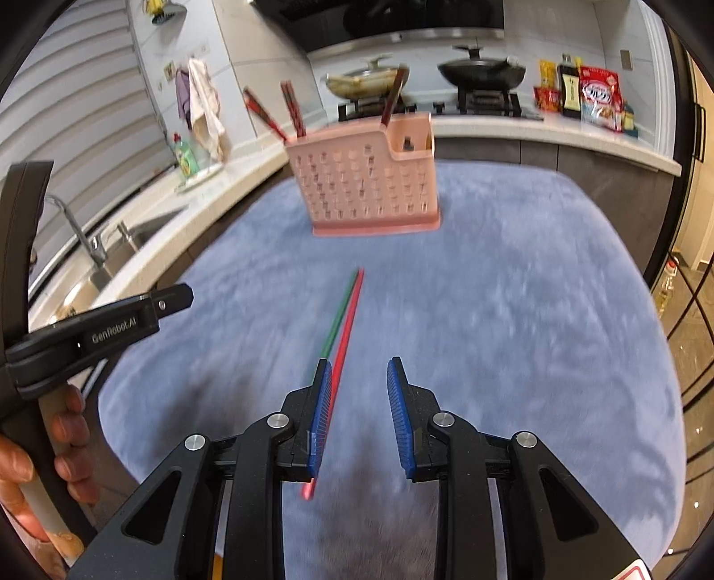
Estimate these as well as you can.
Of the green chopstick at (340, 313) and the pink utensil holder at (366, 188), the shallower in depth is the green chopstick.
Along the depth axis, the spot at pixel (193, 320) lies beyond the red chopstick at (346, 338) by 7 centimeters.
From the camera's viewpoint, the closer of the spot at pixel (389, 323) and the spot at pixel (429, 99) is the spot at pixel (389, 323).
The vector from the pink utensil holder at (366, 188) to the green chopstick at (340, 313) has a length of 16 centimeters.
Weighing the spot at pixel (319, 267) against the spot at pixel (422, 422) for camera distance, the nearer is the spot at pixel (422, 422).
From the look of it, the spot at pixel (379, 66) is 75 centimeters from the camera.
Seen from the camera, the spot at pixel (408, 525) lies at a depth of 13 centimeters.
